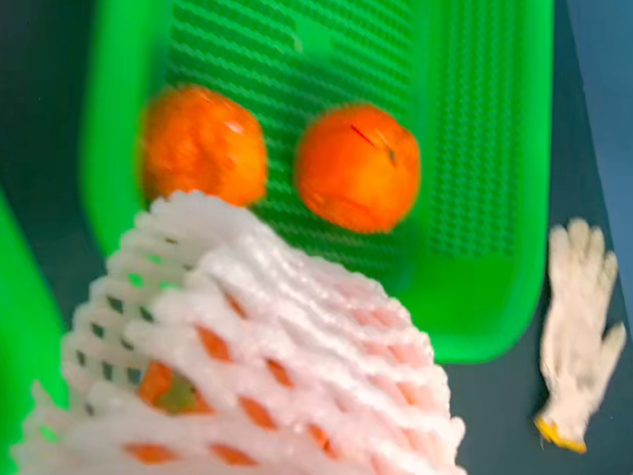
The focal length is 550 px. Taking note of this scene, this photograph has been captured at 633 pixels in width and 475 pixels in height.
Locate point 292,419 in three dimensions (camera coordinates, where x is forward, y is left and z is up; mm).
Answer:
(95, 3, -29)

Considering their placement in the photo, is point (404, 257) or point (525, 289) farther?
point (404, 257)

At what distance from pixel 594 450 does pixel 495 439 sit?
0.166 metres

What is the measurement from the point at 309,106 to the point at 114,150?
0.156 metres

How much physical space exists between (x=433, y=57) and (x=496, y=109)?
0.074 m

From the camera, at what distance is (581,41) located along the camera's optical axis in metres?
0.584

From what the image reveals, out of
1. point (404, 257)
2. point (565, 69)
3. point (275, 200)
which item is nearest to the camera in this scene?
point (275, 200)

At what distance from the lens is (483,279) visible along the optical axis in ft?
1.164

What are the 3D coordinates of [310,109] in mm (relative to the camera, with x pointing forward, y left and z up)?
(363, 1, 76)

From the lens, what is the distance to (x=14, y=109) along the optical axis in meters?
0.289

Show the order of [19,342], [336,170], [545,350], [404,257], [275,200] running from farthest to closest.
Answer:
[545,350], [404,257], [275,200], [336,170], [19,342]

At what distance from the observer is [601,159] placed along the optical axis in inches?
23.47

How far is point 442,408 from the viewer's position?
4.19 inches

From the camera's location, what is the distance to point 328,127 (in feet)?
1.045

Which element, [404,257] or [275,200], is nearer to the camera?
[275,200]

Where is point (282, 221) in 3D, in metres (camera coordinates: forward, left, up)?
(0.348, 0.018, 0.008)

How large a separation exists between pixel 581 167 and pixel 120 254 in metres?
0.541

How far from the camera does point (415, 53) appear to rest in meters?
0.412

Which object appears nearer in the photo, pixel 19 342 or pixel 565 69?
pixel 19 342

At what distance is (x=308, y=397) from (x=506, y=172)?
0.980ft

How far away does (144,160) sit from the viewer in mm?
269

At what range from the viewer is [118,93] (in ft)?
0.762

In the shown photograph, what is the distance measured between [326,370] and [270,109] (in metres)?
0.266
